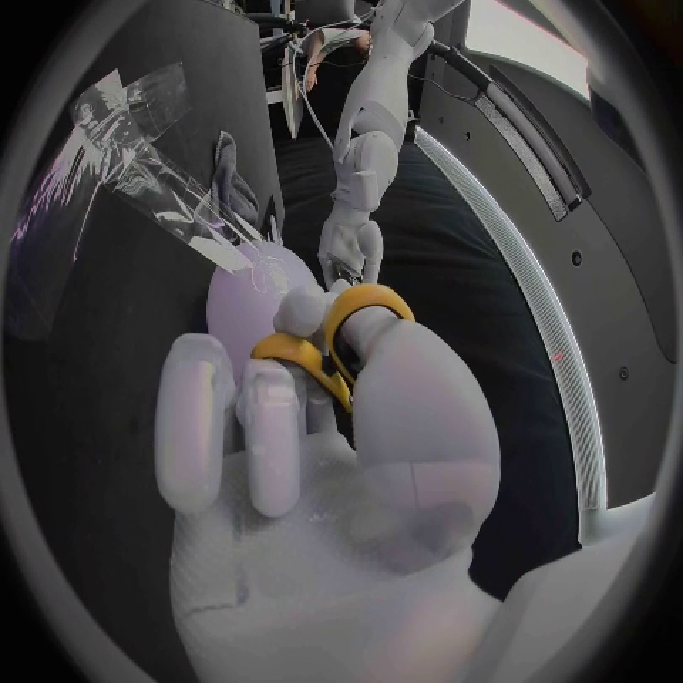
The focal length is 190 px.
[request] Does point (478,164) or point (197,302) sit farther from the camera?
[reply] Point (478,164)
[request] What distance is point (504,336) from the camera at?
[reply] Approximately 89.2 cm
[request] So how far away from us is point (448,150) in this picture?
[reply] Approximately 147.9 cm
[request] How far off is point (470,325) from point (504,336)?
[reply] Approximately 26.7 cm
